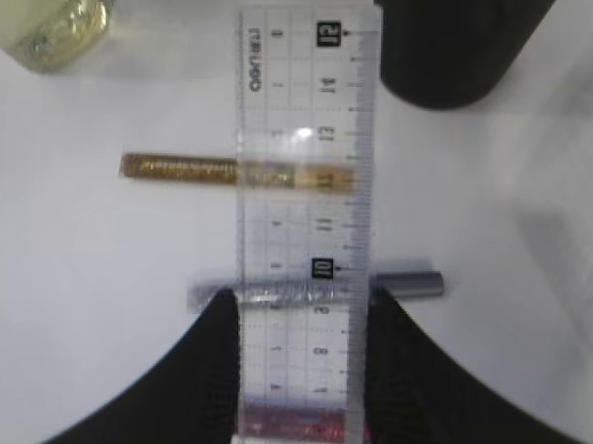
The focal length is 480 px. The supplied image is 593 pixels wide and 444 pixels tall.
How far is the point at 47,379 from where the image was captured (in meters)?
0.266

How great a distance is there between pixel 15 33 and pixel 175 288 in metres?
0.166

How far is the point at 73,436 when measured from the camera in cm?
6.4

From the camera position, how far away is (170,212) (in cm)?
27.4

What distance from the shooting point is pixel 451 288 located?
24.9 centimetres

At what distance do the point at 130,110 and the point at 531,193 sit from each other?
0.233 meters

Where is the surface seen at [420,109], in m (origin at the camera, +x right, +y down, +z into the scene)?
(0.070, -0.063, 0.268)

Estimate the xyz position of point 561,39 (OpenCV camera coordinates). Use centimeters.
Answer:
(14.8, -10.2, 26.5)

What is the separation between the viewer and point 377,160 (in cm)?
26.5

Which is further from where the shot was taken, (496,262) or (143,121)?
(143,121)

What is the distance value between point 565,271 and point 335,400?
0.578 feet

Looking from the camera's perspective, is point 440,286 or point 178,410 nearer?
point 178,410

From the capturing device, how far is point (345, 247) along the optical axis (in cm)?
11.3

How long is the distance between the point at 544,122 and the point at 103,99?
0.837 feet

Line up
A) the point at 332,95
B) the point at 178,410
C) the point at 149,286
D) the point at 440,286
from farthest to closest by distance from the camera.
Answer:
the point at 149,286, the point at 440,286, the point at 332,95, the point at 178,410

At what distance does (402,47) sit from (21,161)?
230 millimetres

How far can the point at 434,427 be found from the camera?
0.217 ft

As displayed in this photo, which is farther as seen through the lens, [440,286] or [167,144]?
[167,144]

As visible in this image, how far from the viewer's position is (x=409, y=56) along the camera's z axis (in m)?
0.233

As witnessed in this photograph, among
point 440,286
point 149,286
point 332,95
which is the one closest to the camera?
point 332,95

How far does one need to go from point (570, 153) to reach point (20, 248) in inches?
12.20

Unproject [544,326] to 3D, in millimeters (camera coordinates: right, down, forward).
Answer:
(123, 52, 240)

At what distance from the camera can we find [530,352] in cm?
23.9
